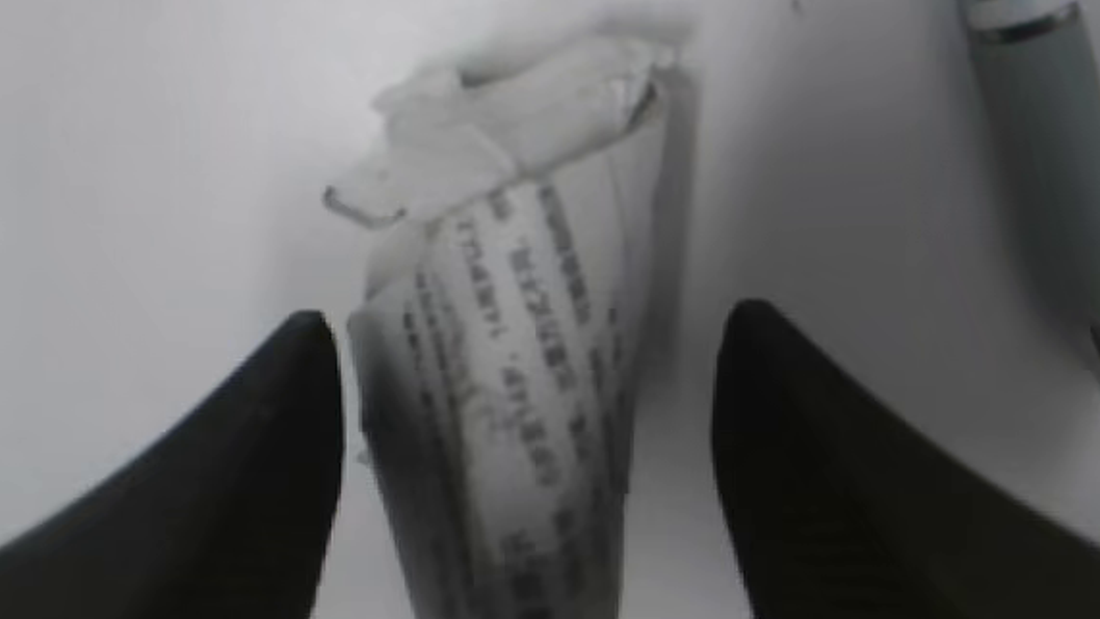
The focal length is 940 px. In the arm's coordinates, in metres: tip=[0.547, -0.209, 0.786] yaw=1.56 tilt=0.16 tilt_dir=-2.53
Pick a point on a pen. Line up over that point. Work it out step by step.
Pen: at (1008, 43)
Going straight down, the gripper lands at: (529, 378)
Offset right in the image ≈ 0.055 m
Offset up in the image ≈ 0.044 m
Image right, in the arm's axes = (cos(yaw), sin(yaw)) = (cos(1.56), sin(1.56)) = (0.011, 1.000)
Image up, in the arm's axes = (-sin(yaw), cos(yaw)) = (-1.000, 0.011)
Move = offset right * image right + offset up * image up = 0.055 * (0.011, 1.000) + 0.044 * (-1.000, 0.011) = (-0.043, 0.055) m
Goal = tip + move = (0.547, -0.209) + (-0.043, 0.055) = (0.504, -0.154) m
Distance to move = sqrt((-0.043)^2 + 0.055^2) = 0.070 m
Lined up before moving (within 0.02 m)? 0.070 >= 0.02, so no
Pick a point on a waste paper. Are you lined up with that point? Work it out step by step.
Waste paper: at (499, 392)
Going straight down, the gripper lands at: (529, 378)
Offset right in the image ≈ 0.000 m
Offset up in the image ≈ 0.015 m
Image right, in the arm's axes = (cos(yaw), sin(yaw)) = (cos(1.56), sin(1.56)) = (0.011, 1.000)
Image up, in the arm's axes = (-sin(yaw), cos(yaw)) = (-1.000, 0.011)
Move = offset right * image right + offset up * image up = 0.000 * (0.011, 1.000) + 0.015 * (-1.000, 0.011) = (-0.015, 0.000) m
Goal = tip + move = (0.547, -0.209) + (-0.015, 0.000) = (0.532, -0.209) m
Distance to move = sqrt((-0.015)^2 + 0.000^2) = 0.015 m
Lined up (within 0.02 m)? 0.015 < 0.02, so yes
